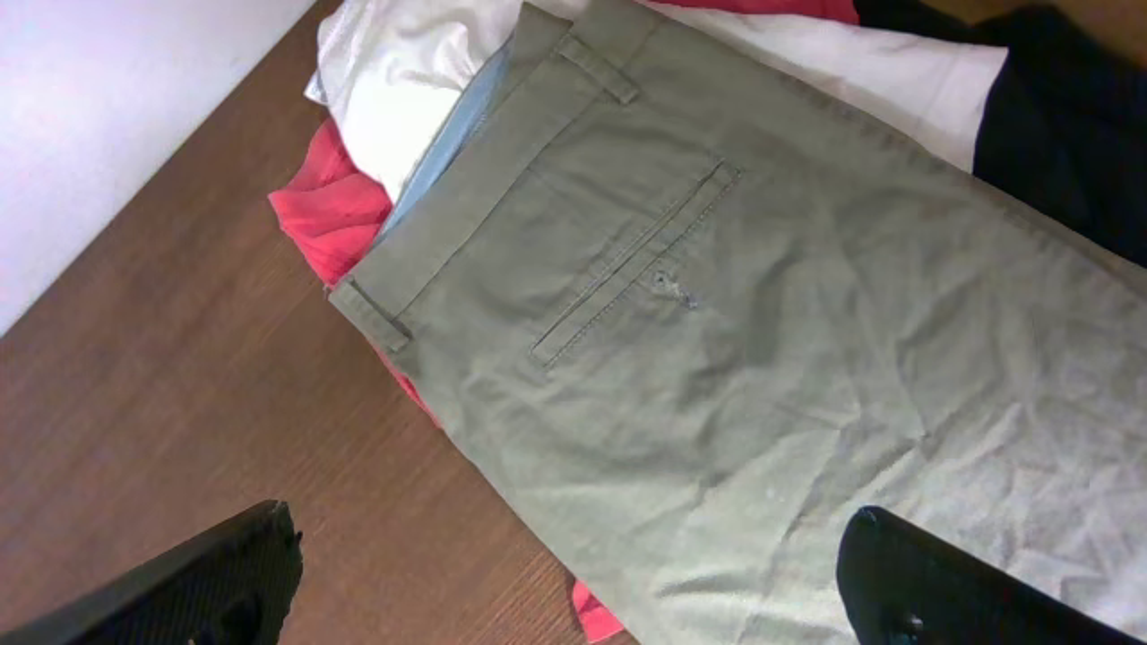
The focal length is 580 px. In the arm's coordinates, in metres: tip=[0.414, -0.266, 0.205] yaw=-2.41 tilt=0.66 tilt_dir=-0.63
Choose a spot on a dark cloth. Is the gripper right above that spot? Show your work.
Dark cloth: at (1061, 144)
Where the gripper would land: (629, 477)
Gap right in the image ≈ 0.203 m
Gap up in the image ≈ 0.153 m
Image right, in the arm's axes = (cos(yaw), sin(yaw)) = (cos(-2.41), sin(-2.41)) = (-0.744, -0.668)
Image up, in the arm's axes = (-sin(yaw), cos(yaw)) = (0.668, -0.744)
Move = gap right · image right + gap up · image up = 0.203 · (-0.744, -0.668) + 0.153 · (0.668, -0.744) = (-0.049, -0.249) m
New position = tip + move = (0.414, -0.266) + (-0.049, -0.249) = (0.365, -0.515) m
Distance to move = √((-0.049)² + (-0.249)²) = 0.254 m
Lined up (within 0.02 m)? 0.254 ≥ 0.02, so no
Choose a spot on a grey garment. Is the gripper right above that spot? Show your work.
Grey garment: at (739, 330)
Where the gripper would land: (629, 477)
Gap right in the image ≈ 0.051 m
Gap up in the image ≈ 0.066 m
Image right, in the arm's axes = (cos(yaw), sin(yaw)) = (cos(-2.41), sin(-2.41)) = (-0.744, -0.668)
Image up, in the arm's axes = (-sin(yaw), cos(yaw)) = (0.668, -0.744)
Move = gap right · image right + gap up · image up = 0.051 · (-0.744, -0.668) + 0.066 · (0.668, -0.744) = (0.006, -0.083) m
New position = tip + move = (0.414, -0.266) + (0.006, -0.083) = (0.420, -0.349) m
Distance to move = √(0.006² + (-0.083)²) = 0.083 m
Lined up (within 0.02 m)? 0.083 ≥ 0.02, so no
